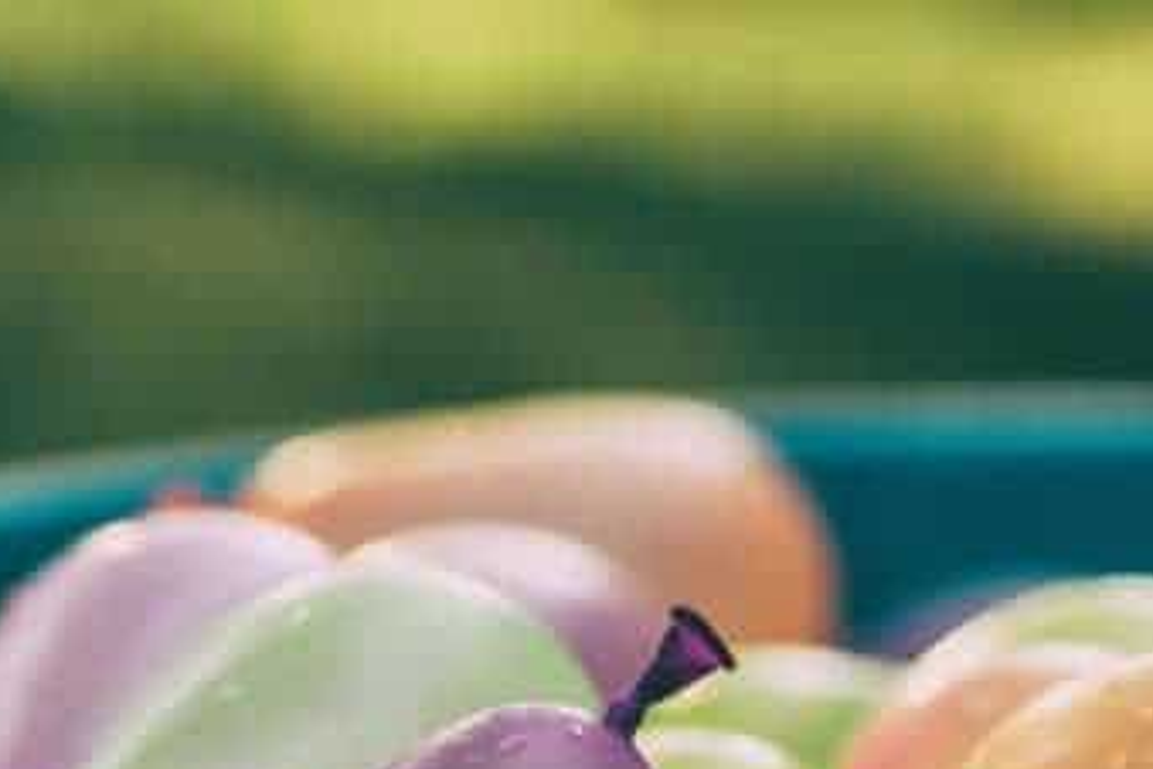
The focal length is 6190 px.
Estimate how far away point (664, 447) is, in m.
0.973
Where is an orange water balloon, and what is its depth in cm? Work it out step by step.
Position in the image: (583, 491)
Endpoints: (283, 444), (828, 539)
Size in the image = √((828 - 283)² + (539 - 444)²) = 553 px
Real size ≈ 8.6 cm
Depth = focal length × real size / size in the image = 6190 × 8.6 / 553 = 96.3 cm
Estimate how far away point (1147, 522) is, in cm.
106.0
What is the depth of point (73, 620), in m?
0.843
